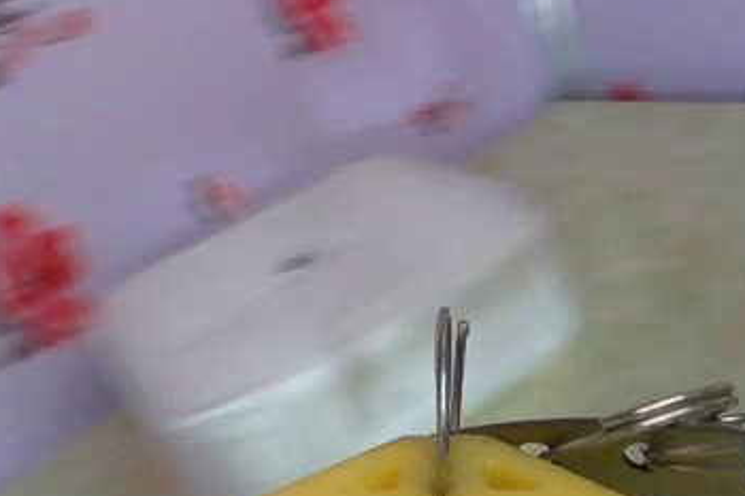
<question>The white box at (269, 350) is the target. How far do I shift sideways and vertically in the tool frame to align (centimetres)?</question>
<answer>Move the gripper 9.5 centimetres left and 23.3 centimetres down.</answer>
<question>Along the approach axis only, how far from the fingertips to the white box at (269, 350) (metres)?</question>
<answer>Around 0.276 metres forward.</answer>
